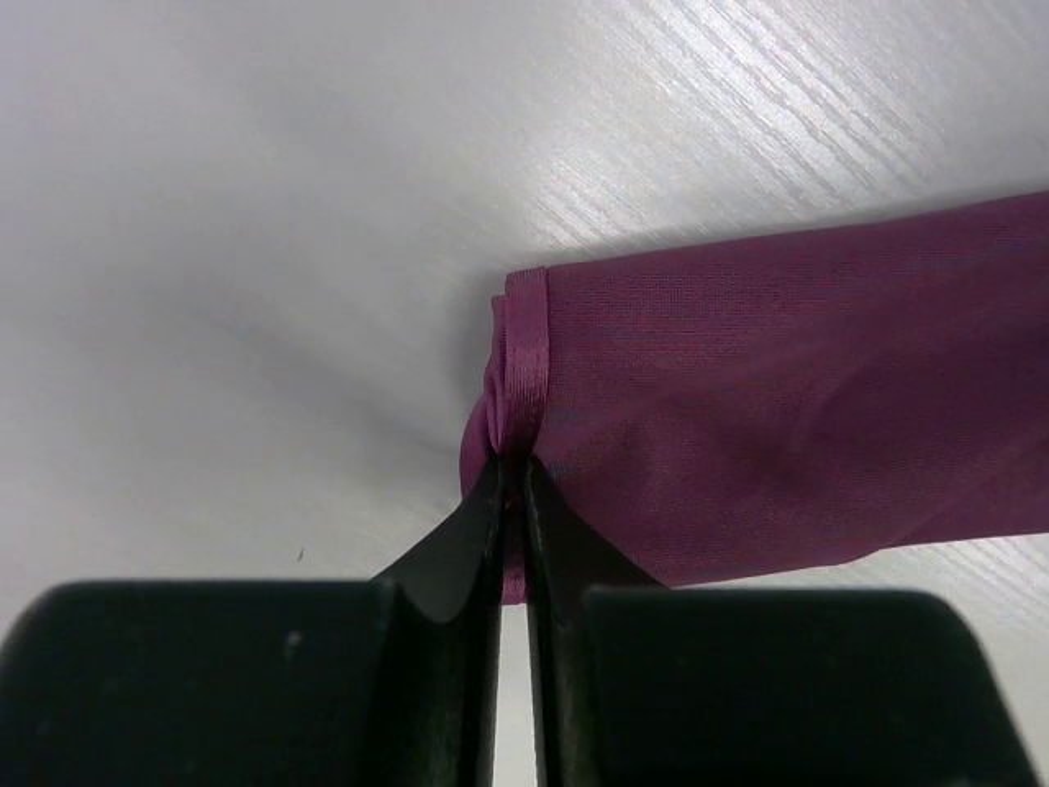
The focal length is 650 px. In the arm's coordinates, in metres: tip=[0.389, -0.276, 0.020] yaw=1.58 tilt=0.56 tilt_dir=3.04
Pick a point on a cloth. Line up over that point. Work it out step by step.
Cloth: at (817, 397)
Where the gripper would land: (510, 467)
Offset right in the picture ≈ 0.069 m
Offset up in the picture ≈ 0.018 m
Picture right, in the arm's axes = (cos(yaw), sin(yaw)) = (cos(1.58), sin(1.58)) = (-0.009, 1.000)
Picture up, in the arm's axes = (-sin(yaw), cos(yaw)) = (-1.000, -0.009)
Move = offset right · picture right + offset up · picture up = 0.069 · (-0.009, 1.000) + 0.018 · (-1.000, -0.009) = (-0.019, 0.069) m
Target = tip + move = (0.389, -0.276) + (-0.019, 0.069) = (0.370, -0.207) m
Length of the move = √((-0.019)² + 0.069²) = 0.072 m
Lined up already (within 0.02 m)? 0.072 ≥ 0.02, so no
